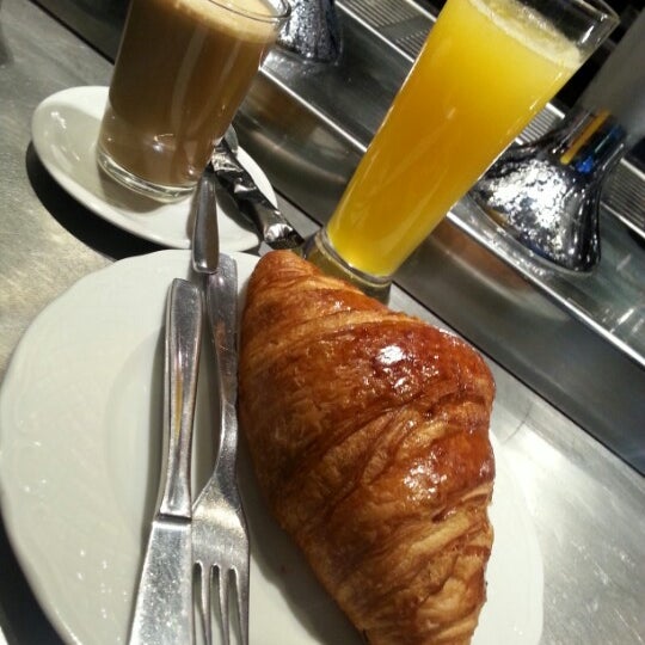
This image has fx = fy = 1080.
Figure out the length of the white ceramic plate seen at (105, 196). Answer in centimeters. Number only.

11.5

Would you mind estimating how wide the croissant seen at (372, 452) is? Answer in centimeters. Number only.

9.4

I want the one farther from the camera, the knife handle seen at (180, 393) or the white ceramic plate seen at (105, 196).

white ceramic plate

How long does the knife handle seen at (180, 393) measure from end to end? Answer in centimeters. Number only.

8.8

